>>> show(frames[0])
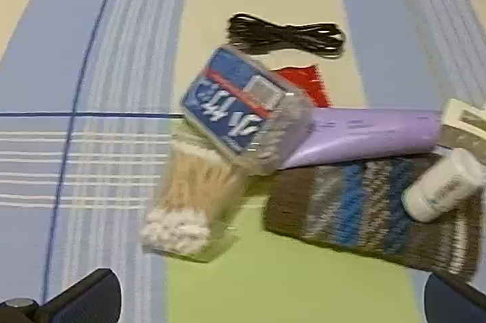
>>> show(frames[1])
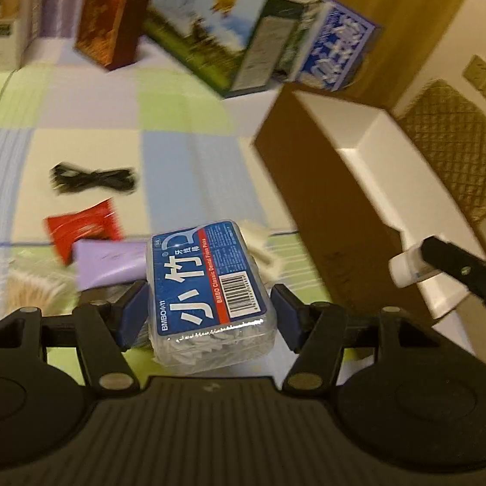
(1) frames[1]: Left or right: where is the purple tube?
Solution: left
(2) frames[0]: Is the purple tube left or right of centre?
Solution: right
